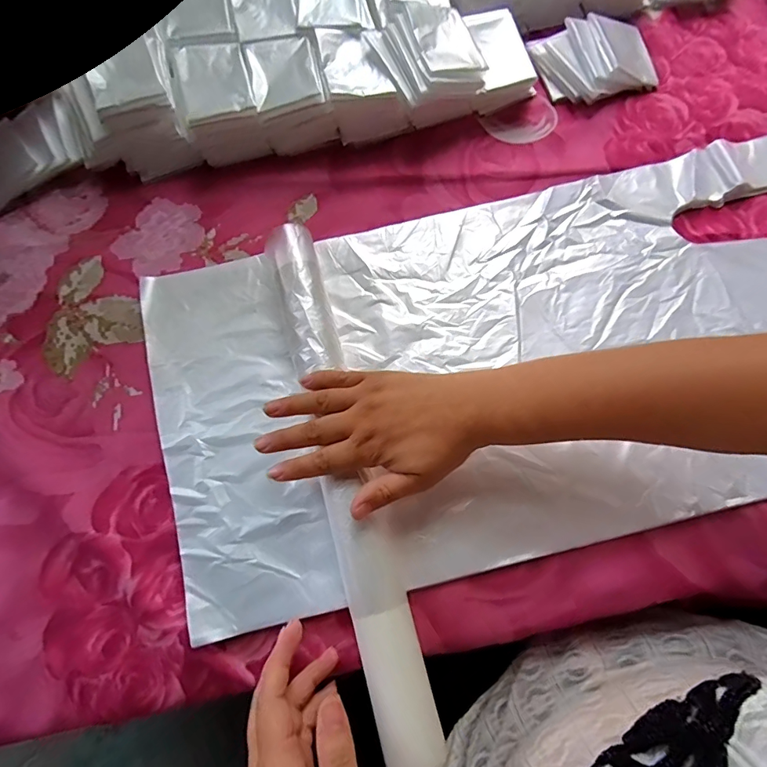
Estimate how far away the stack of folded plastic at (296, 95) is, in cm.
43.1
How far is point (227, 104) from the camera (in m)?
0.40
